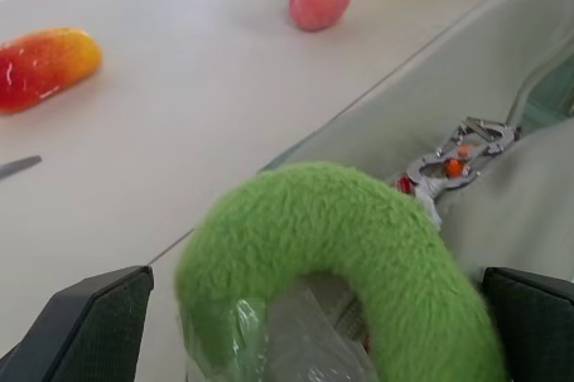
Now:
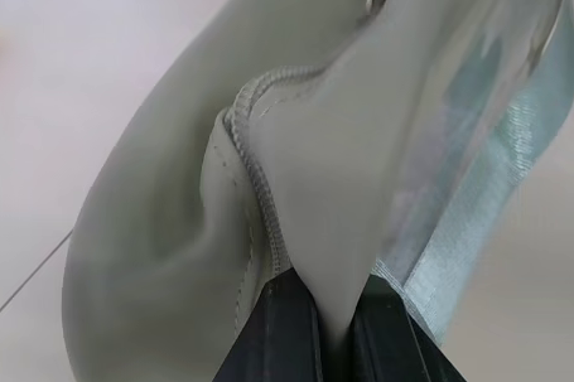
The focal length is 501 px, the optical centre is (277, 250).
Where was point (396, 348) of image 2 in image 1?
on the gripper
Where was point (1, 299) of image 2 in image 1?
hidden
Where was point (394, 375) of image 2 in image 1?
on the gripper
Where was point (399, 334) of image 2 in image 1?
on the gripper
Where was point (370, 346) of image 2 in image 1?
on the gripper
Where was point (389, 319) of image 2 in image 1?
on the gripper
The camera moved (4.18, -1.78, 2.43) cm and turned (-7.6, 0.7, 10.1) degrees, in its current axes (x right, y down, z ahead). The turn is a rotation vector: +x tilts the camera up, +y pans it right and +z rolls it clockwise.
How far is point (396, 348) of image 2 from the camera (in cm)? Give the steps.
In image 1: it moves with the camera, so can't triangulate
Depth by eye ~ 6.6 cm
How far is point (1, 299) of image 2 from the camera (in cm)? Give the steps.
In image 1: hidden, so can't triangulate
Depth by eye ~ 25.9 cm
